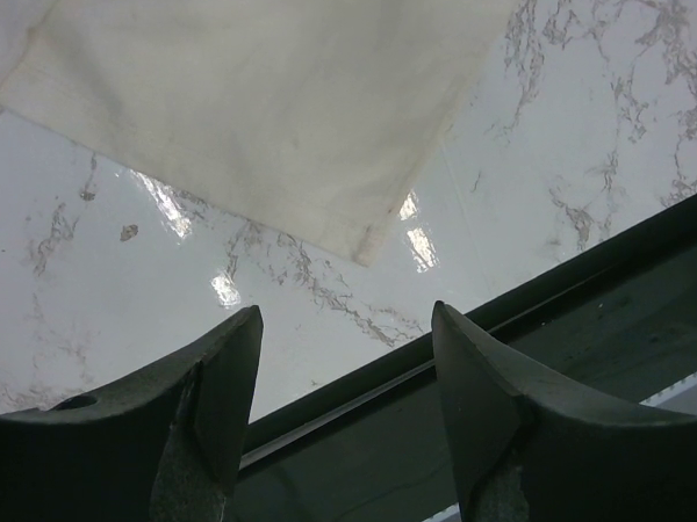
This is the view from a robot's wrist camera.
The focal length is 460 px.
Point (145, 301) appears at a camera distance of 24.4cm.
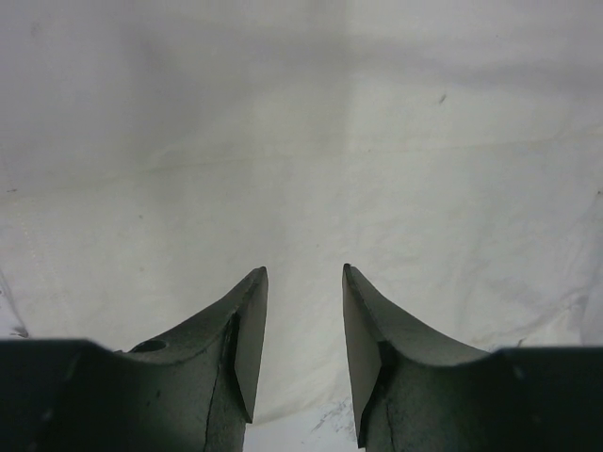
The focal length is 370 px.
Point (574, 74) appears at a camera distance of 24.4cm.
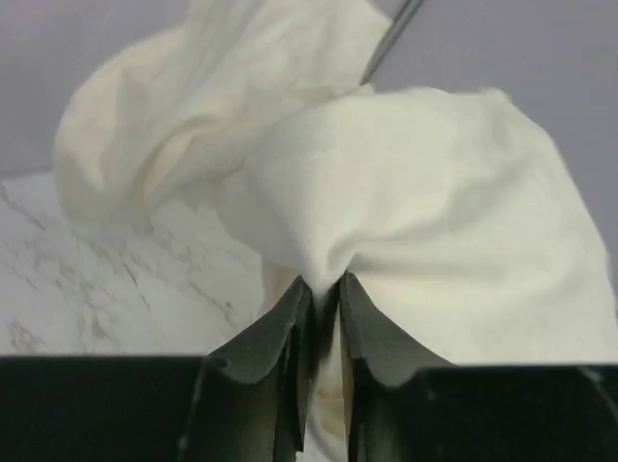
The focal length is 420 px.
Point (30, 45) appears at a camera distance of 49.4cm.
